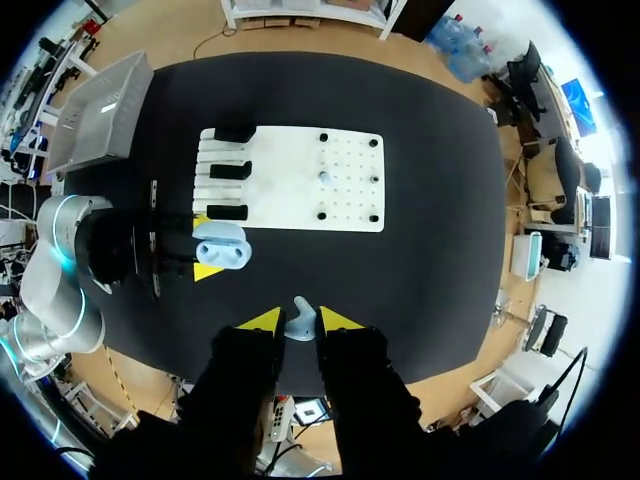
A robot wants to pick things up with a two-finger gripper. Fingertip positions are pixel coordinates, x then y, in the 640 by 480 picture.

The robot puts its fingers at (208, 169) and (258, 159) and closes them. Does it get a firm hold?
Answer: Yes

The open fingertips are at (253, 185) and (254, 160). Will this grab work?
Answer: Yes

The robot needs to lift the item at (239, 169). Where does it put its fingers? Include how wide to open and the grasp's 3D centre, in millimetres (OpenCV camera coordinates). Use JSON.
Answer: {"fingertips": [[232, 187], [235, 160]], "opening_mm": 41, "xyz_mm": [-107, -87, 287]}

